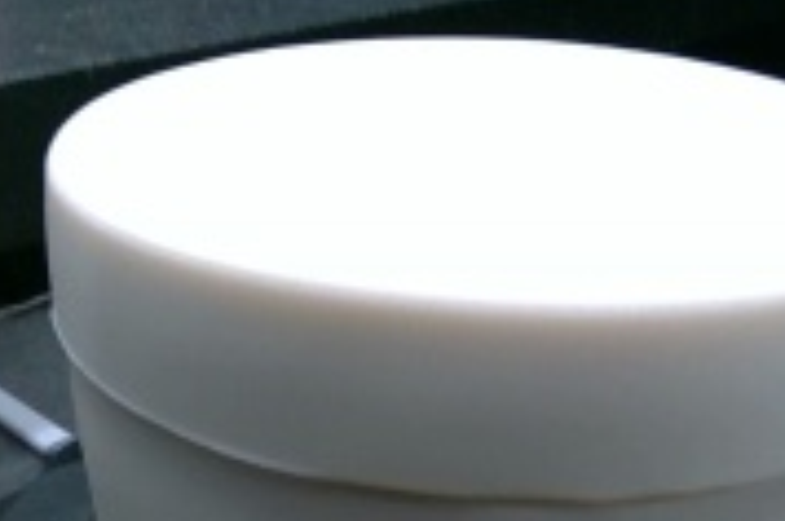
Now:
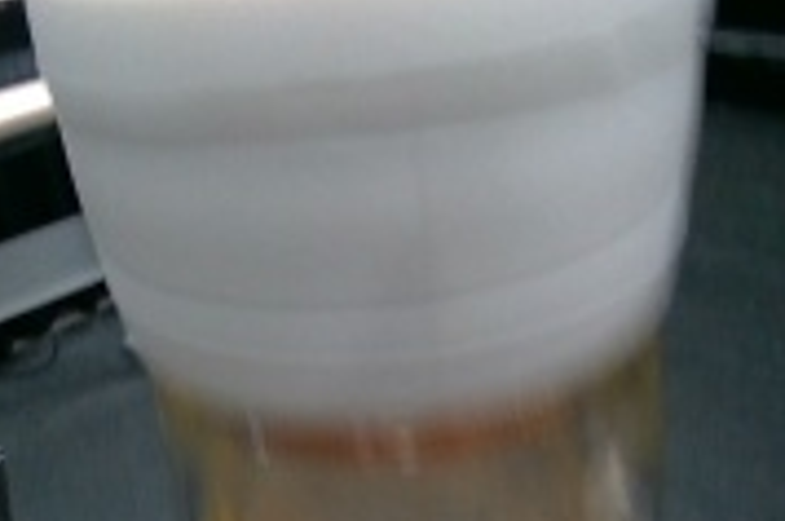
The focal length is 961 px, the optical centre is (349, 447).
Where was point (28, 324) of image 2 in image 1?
out of view
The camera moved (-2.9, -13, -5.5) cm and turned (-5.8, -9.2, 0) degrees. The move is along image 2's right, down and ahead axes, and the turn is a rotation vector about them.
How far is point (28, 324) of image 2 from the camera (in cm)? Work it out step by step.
Same point in image 1: out of view, so can't triangulate
Depth by eye ≈ 232.5 cm
